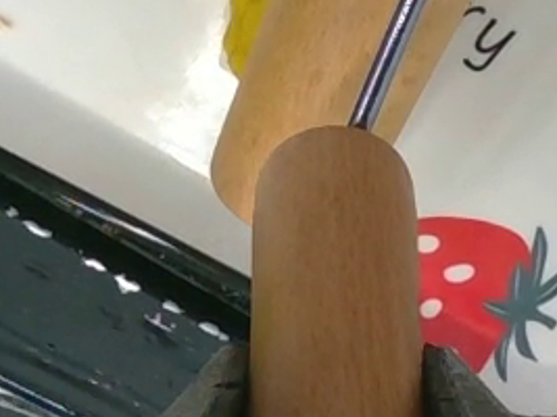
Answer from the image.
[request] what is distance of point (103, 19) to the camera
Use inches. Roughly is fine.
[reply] 10 inches from the camera.
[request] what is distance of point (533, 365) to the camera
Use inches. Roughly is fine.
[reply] 12 inches from the camera.
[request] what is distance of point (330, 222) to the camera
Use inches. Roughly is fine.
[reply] 5 inches from the camera.
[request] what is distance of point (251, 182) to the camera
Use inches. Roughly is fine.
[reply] 8 inches from the camera.
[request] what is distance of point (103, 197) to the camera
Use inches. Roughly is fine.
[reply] 11 inches from the camera.
